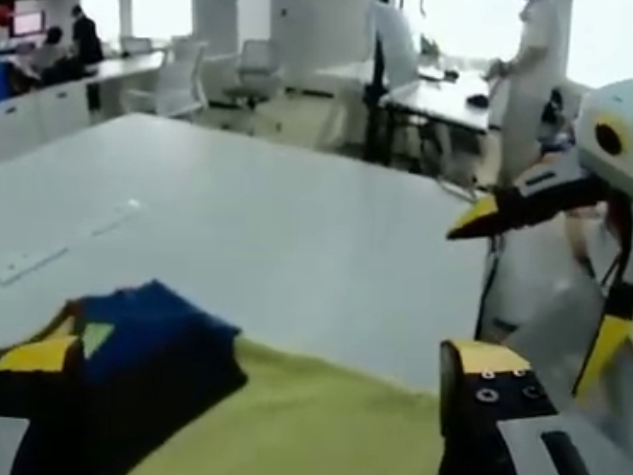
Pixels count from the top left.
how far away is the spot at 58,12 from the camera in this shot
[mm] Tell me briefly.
Relative to the camera, the spot at 58,12 sits at a depth of 4433 mm.
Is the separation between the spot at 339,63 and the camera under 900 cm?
Yes
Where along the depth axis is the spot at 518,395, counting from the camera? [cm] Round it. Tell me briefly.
The camera sees the spot at 518,395 at a depth of 8 cm.
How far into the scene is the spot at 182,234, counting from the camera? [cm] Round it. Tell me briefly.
In this image, the depth of the spot at 182,234 is roughly 54 cm.
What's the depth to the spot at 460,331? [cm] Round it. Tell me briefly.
From where the picture was taken, the spot at 460,331 is about 41 cm away.
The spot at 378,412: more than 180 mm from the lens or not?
Yes
